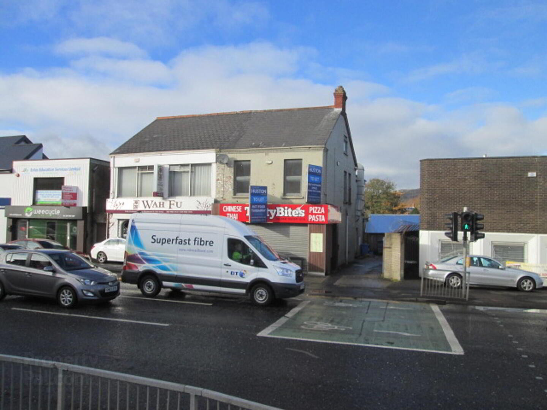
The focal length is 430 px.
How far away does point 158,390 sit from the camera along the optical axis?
13.4ft

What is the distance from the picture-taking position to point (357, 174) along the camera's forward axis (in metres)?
31.0

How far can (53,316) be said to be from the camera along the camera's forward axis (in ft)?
33.7

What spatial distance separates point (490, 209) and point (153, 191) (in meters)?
17.1

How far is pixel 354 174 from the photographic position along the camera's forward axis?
3022 cm

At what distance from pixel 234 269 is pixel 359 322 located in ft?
13.2

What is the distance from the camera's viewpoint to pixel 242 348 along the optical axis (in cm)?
796

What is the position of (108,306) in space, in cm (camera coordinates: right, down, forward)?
(-450, 275, 1175)

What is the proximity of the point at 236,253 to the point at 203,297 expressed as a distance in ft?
6.89

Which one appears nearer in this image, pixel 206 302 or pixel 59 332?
pixel 59 332

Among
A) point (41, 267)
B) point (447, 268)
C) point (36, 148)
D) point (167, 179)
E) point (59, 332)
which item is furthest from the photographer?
point (36, 148)

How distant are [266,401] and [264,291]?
22.7 ft

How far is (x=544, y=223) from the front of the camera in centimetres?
1930

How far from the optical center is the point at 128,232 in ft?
46.8

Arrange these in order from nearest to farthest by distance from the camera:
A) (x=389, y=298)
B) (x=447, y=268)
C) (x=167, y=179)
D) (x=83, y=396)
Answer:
(x=83, y=396), (x=389, y=298), (x=447, y=268), (x=167, y=179)

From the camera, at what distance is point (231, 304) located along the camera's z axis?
41.3 feet

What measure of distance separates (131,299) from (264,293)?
13.2 ft

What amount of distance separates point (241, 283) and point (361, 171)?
20185mm

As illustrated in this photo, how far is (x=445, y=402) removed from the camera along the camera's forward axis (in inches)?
223

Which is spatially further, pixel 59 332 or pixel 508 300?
pixel 508 300

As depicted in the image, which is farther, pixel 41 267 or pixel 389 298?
pixel 389 298

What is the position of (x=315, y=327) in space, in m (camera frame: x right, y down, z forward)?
(0.95, 2.79, 9.84)

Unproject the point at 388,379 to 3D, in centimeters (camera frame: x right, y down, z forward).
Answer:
(173, 261, 647)
